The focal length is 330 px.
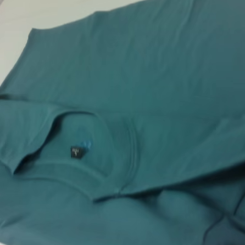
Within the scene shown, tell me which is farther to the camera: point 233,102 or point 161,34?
point 161,34

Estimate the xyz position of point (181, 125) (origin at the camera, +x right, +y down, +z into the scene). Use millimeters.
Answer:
(58, 2, 334)

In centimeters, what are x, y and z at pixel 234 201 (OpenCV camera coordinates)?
(8.8, 6.2, 26.6)

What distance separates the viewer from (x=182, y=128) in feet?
1.08

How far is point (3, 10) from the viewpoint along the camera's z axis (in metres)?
0.90

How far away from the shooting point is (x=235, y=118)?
30.2 centimetres

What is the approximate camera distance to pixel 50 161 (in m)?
0.41

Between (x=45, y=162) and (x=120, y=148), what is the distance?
111 millimetres

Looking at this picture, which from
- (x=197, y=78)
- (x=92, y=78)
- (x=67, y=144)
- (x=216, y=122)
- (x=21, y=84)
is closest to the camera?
(x=216, y=122)

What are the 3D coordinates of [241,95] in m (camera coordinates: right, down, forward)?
(0.110, -0.025, 0.313)

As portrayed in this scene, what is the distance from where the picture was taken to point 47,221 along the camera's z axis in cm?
34.7

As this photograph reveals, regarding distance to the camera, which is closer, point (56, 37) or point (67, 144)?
point (67, 144)

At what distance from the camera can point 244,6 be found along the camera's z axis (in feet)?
1.23

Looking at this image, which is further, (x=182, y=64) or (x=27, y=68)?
(x=27, y=68)

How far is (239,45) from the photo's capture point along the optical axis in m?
0.35

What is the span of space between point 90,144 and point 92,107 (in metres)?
0.06

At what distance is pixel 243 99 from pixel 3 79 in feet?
1.59

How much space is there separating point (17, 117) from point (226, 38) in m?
0.30

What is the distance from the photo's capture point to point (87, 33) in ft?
1.80

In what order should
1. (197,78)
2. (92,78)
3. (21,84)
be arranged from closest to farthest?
(197,78) < (92,78) < (21,84)

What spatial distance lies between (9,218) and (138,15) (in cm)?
32.7

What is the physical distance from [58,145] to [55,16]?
14.12 inches

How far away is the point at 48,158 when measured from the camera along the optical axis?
413 millimetres
